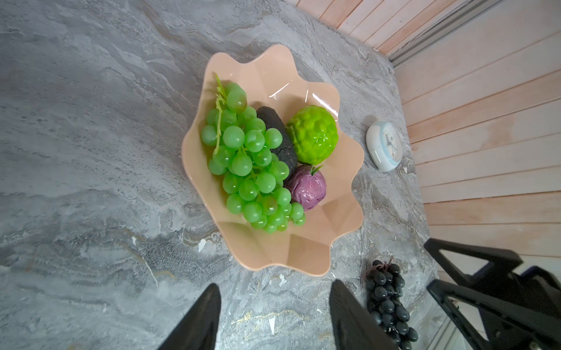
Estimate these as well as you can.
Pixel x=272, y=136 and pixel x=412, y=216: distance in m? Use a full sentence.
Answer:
The straight-line distance between pixel x=272, y=136 and pixel x=412, y=216 is 0.492 m.
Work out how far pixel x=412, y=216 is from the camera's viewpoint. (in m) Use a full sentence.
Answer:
The camera sees pixel x=412, y=216 at a depth of 0.501 m.
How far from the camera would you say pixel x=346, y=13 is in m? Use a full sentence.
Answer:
Pixel x=346, y=13 is at a depth of 0.435 m.
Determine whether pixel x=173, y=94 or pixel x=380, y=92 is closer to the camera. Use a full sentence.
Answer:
Comparing how far pixel x=173, y=94 and pixel x=380, y=92 are from the camera, the nearer is pixel x=173, y=94.
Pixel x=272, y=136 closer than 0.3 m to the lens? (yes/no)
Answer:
Yes.
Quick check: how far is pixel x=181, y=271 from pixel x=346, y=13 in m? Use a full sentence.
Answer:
Measured in 3D, the distance from pixel x=181, y=271 to pixel x=346, y=13 is 0.553 m.
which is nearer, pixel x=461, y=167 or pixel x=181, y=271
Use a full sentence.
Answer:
Looking at pixel x=461, y=167 and pixel x=181, y=271, the camera sits closer to pixel x=181, y=271.
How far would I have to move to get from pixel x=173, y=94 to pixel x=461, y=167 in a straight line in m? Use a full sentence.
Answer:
The straight-line distance between pixel x=173, y=94 and pixel x=461, y=167 is 0.710 m.
